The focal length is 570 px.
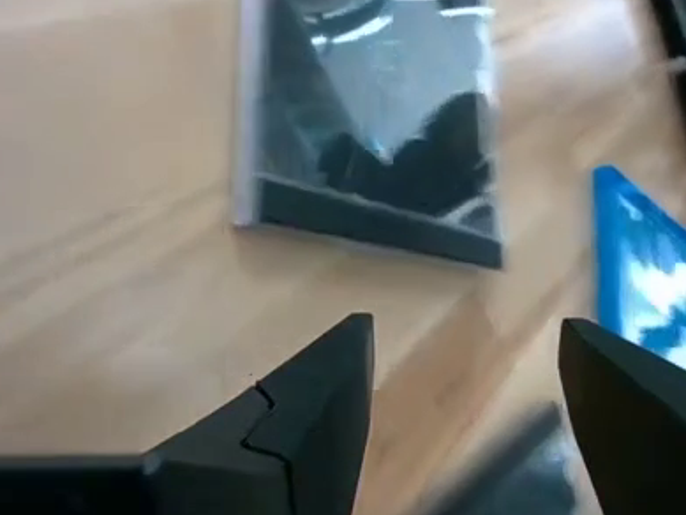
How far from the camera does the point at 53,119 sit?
0.145 metres

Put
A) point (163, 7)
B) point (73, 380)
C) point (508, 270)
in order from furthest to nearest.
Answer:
point (508, 270)
point (163, 7)
point (73, 380)

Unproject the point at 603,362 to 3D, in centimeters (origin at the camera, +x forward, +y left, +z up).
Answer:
(8.3, -4.0, -1.6)

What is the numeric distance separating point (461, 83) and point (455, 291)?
0.098 meters

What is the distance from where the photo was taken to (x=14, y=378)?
0.133 metres

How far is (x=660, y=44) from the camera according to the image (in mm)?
477

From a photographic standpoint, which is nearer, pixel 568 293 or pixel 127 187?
pixel 127 187

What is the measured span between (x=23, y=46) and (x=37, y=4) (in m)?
0.012

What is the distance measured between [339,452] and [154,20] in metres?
0.137

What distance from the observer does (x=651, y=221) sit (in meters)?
0.362

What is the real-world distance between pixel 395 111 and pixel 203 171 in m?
0.089

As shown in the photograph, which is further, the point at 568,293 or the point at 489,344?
the point at 568,293

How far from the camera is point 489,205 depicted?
25.6cm

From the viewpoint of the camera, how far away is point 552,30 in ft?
1.087

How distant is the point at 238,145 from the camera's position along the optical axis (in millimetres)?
177

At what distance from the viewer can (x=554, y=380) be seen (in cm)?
27.1

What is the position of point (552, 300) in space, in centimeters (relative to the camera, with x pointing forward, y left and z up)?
(28.2, -10.8, -2.2)

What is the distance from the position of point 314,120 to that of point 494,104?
0.386ft

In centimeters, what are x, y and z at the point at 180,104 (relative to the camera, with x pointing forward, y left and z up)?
(16.7, 4.5, 4.3)

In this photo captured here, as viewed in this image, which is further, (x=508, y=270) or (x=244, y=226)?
(x=508, y=270)

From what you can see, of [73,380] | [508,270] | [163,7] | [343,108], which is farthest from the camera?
[508,270]

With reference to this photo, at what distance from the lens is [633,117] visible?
402mm

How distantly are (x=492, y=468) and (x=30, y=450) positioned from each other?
0.166 meters
